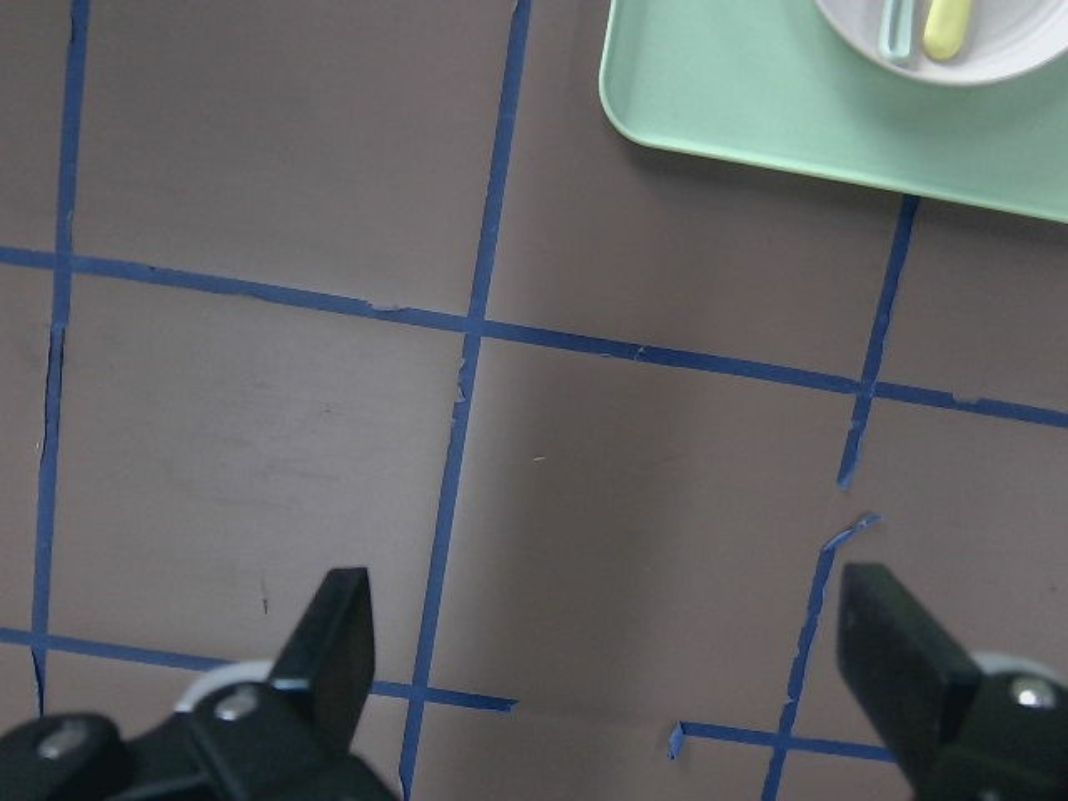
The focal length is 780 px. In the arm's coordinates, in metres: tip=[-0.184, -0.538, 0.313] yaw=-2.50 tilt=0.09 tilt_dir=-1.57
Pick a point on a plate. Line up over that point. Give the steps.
Plate: at (1013, 34)
Spot straight below the gripper: (552, 393)
Error right in the picture ≈ 0.255 m
Error up in the picture ≈ 0.196 m
Picture right, in the arm's axes = (cos(yaw), sin(yaw)) = (cos(-2.50), sin(-2.50)) = (-0.801, -0.598)
Picture up, in the arm's axes = (-sin(yaw), cos(yaw)) = (0.598, -0.801)
Move = error right · picture right + error up · picture up = 0.255 · (-0.801, -0.598) + 0.196 · (0.598, -0.801) = (-0.087, -0.309) m
Target = tip + move = (-0.184, -0.538) + (-0.087, -0.309) = (-0.271, -0.847) m
Distance to move = √((-0.087)² + (-0.309)²) = 0.321 m
Lined up before moving (within 0.02 m)? 0.321 ≥ 0.02, so no
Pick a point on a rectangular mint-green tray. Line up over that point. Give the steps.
Rectangular mint-green tray: at (751, 82)
Spot straight below the gripper: (552, 393)
Error right in the picture ≈ 0.113 m
Error up in the picture ≈ 0.174 m
Picture right, in the arm's axes = (cos(yaw), sin(yaw)) = (cos(-2.50), sin(-2.50)) = (-0.801, -0.598)
Picture up, in the arm's axes = (-sin(yaw), cos(yaw)) = (0.598, -0.801)
Move = error right · picture right + error up · picture up = 0.113 · (-0.801, -0.598) + 0.174 · (0.598, -0.801) = (0.014, -0.207) m
Target = tip + move = (-0.184, -0.538) + (0.014, -0.207) = (-0.170, -0.745) m
Distance to move = √(0.014² + (-0.207)²) = 0.207 m
Lined up before moving (within 0.02 m)? 0.207 ≥ 0.02, so no
